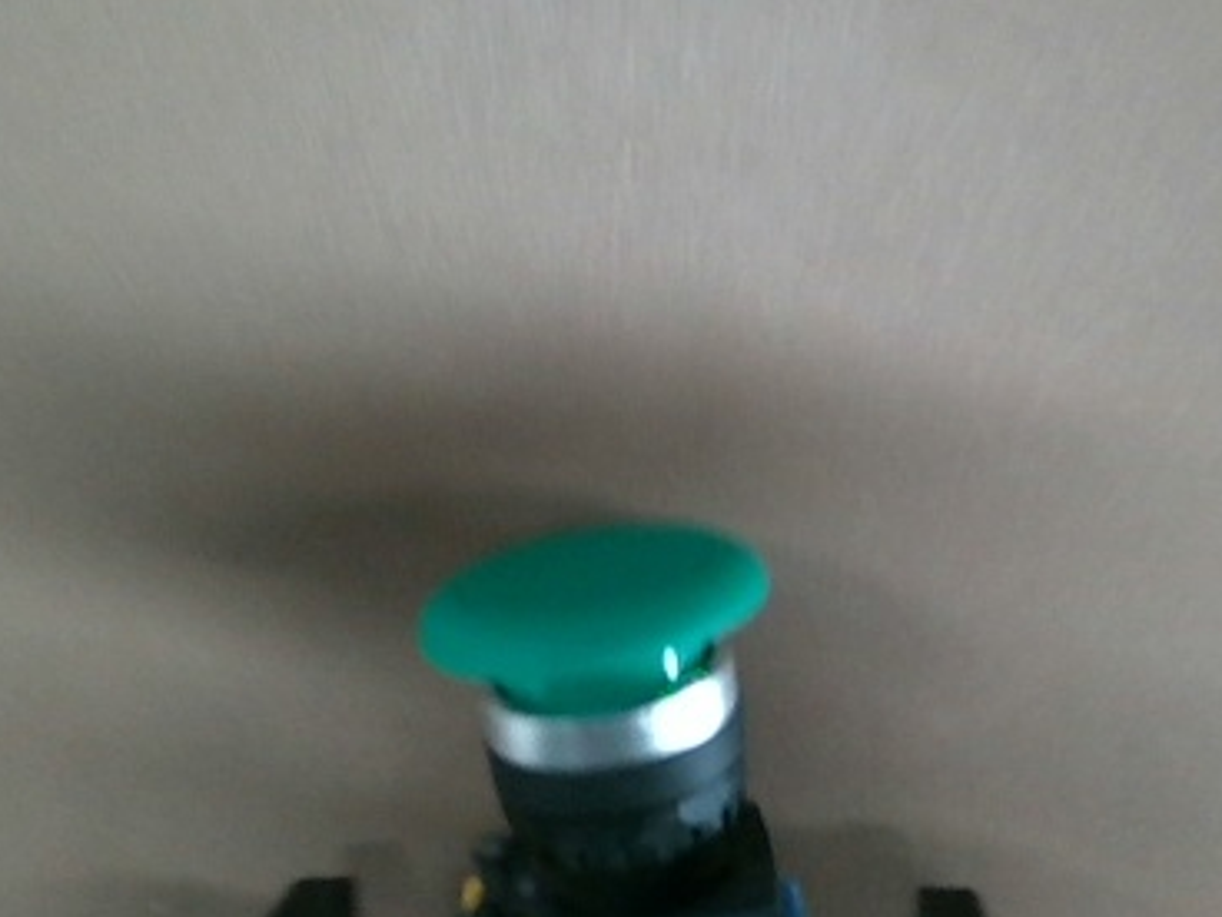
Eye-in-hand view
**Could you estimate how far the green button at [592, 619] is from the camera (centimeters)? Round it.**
Approximately 14 cm.

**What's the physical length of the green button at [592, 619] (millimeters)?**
Probably 36 mm.

